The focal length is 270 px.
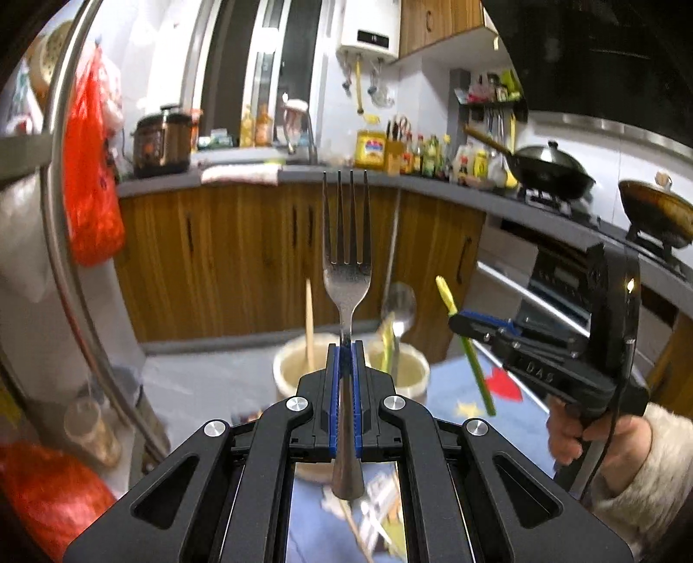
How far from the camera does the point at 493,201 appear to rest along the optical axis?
0.587 meters

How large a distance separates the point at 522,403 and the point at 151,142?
1299 mm

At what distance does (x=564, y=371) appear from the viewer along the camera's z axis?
113 millimetres

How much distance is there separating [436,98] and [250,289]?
140.6 cm

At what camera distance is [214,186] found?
0.804m

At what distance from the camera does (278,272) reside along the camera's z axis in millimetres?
1036

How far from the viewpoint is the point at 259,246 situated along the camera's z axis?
37.89 inches

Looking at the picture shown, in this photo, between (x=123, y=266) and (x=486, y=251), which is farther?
(x=123, y=266)

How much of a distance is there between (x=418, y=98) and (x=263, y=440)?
159.5 cm

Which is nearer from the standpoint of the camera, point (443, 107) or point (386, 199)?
point (386, 199)

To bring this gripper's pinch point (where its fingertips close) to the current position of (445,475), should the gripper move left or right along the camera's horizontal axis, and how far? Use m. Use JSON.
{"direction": "right", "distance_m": 0.023}

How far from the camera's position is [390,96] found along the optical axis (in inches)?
51.46

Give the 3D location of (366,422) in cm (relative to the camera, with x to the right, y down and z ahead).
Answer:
(0.6, 4.0, 7.2)

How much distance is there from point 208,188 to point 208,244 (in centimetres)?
20.9

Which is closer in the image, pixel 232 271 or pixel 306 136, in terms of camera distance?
pixel 232 271

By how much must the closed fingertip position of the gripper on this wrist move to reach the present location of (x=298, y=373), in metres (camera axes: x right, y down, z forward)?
(-0.046, 0.048, 0.112)

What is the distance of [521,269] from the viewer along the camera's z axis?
1.838 ft

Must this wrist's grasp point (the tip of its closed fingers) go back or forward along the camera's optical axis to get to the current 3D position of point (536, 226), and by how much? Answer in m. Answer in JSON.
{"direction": "forward", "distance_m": 0.346}

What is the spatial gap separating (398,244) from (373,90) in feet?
3.249

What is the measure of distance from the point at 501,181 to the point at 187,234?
1401 mm

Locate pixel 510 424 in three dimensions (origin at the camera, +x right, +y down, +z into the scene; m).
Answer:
(0.249, 0.211, 0.314)

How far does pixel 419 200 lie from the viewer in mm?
935

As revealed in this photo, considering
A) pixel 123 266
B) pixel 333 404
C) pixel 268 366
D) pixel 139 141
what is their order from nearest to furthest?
pixel 333 404 < pixel 139 141 < pixel 123 266 < pixel 268 366

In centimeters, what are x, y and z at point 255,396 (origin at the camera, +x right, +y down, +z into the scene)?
(-35.5, 42.3, 93.4)

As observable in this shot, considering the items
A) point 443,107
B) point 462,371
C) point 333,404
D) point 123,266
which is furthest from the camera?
point 443,107

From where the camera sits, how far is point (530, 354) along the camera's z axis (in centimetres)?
13.6

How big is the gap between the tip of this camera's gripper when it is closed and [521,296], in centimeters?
61.5
